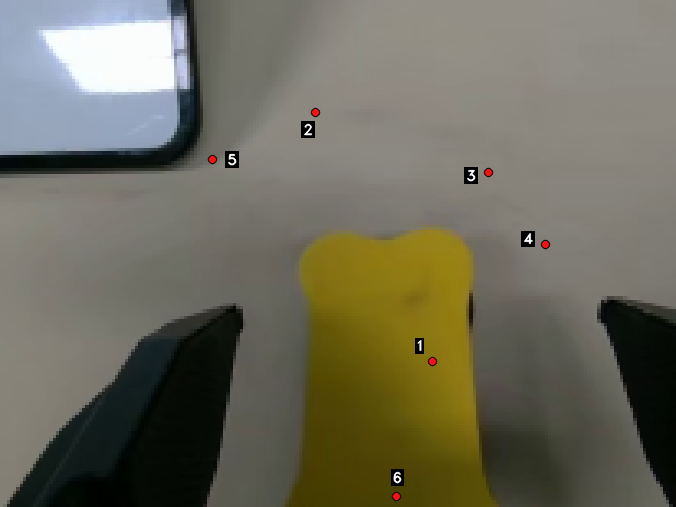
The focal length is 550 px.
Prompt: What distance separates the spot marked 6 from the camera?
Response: 96 mm

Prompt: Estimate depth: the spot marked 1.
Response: 106 mm

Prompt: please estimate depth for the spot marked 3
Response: 140 mm

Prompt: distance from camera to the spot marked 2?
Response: 149 mm

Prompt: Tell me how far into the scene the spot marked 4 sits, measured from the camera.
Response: 132 mm

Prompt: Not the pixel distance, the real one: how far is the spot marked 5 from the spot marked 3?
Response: 72 mm

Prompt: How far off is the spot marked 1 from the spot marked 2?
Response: 77 mm

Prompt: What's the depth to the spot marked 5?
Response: 147 mm

